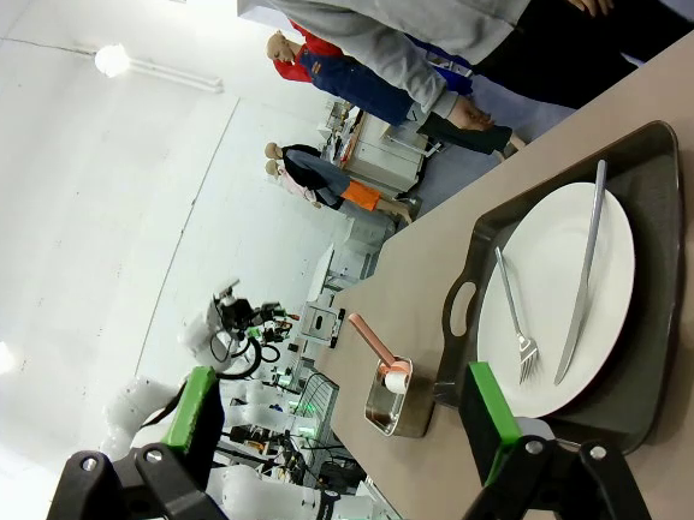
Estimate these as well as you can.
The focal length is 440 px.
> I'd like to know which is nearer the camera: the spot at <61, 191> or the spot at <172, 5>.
Should be the spot at <172, 5>.
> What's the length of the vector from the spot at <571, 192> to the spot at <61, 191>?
5.36 m or so.
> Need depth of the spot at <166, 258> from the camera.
It's 4.79 m away.
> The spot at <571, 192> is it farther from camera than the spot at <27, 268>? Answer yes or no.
no
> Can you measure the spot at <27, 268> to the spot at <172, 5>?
It comes to 3.35 m.
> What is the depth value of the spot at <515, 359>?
It's 0.46 m away.
